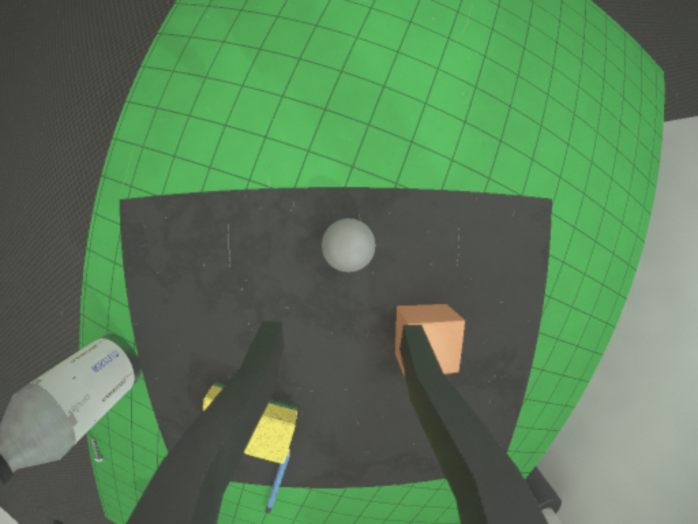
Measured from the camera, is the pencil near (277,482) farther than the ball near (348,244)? yes
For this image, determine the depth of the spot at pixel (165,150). 0.234 metres
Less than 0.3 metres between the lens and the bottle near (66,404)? yes
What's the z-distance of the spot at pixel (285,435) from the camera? 0.249 metres
